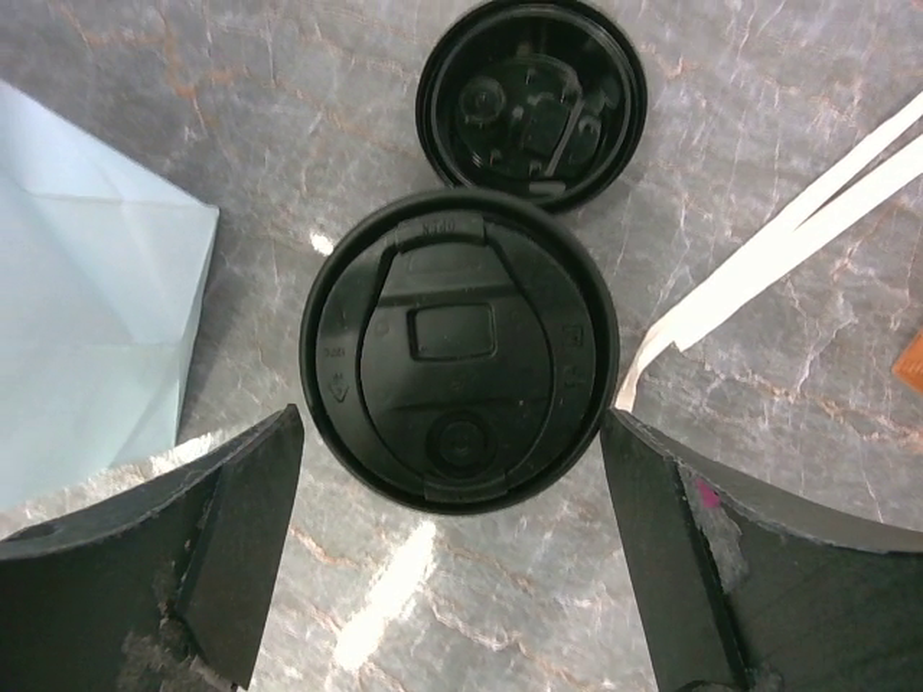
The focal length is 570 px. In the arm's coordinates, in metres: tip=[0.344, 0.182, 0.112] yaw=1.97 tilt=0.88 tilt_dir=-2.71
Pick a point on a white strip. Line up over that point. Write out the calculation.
White strip: at (726, 291)
Where the gripper would land: (451, 425)
Gap right in the image: about 0.113 m
Gap up in the image: about 0.045 m
Image right, in the arm's axes = (cos(yaw), sin(yaw)) = (cos(1.97), sin(1.97)) = (-0.389, 0.921)
Image up, in the arm's axes = (-sin(yaw), cos(yaw)) = (-0.921, -0.389)
Move = gap right * image right + gap up * image up = 0.113 * (-0.389, 0.921) + 0.045 * (-0.921, -0.389) = (-0.085, 0.087) m
Goal = tip + move = (0.344, 0.182) + (-0.085, 0.087) = (0.259, 0.269) m
Length of the move = sqrt((-0.085)^2 + 0.087^2) = 0.122 m
Already lined up (within 0.02 m)? 0.122 >= 0.02, so no
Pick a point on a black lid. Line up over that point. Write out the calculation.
Black lid: at (459, 332)
Where the gripper would land: (451, 425)
Gap right in the image: about 0.002 m
Gap up in the image: about 0.024 m
Image right, in the arm's axes = (cos(yaw), sin(yaw)) = (cos(1.97), sin(1.97)) = (-0.389, 0.921)
Image up, in the arm's axes = (-sin(yaw), cos(yaw)) = (-0.921, -0.389)
Move = gap right * image right + gap up * image up = 0.002 * (-0.389, 0.921) + 0.024 * (-0.921, -0.389) = (-0.023, -0.007) m
Goal = tip + move = (0.344, 0.182) + (-0.023, -0.007) = (0.321, 0.175) m
Length of the move = sqrt((-0.023)^2 + (-0.007)^2) = 0.024 m
Already lined up (within 0.02 m)? 0.024 >= 0.02, so no
